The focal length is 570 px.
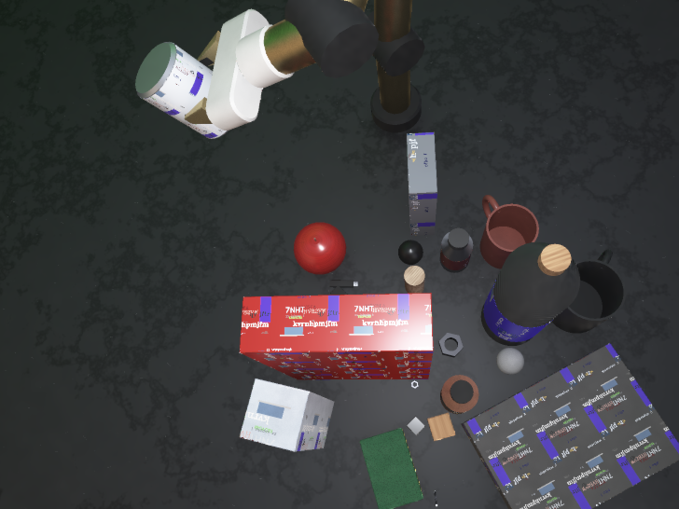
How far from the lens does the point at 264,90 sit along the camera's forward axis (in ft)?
3.484

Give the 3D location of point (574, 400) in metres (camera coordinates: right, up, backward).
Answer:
(0.323, -0.201, -0.783)

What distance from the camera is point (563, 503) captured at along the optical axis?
747 mm

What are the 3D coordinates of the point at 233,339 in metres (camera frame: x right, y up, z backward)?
(-0.171, -0.138, -0.925)

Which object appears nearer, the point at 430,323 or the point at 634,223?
the point at 430,323

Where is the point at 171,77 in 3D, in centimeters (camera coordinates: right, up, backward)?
(-19.0, 20.0, -64.9)

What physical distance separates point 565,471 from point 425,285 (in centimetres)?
32.7

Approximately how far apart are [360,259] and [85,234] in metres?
0.493

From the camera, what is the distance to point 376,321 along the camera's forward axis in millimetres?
595

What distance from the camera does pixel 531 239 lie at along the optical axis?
86.2 cm

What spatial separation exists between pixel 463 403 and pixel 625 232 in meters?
0.396

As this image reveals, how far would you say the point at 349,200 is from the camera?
97.3 centimetres

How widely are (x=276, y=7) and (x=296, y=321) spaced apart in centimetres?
75.5

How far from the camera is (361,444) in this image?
0.815m

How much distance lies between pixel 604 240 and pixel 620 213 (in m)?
0.053

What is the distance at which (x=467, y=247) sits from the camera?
0.833m

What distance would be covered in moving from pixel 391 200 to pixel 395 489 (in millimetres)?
450

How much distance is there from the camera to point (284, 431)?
2.179 ft

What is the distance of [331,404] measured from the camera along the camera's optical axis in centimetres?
85.3
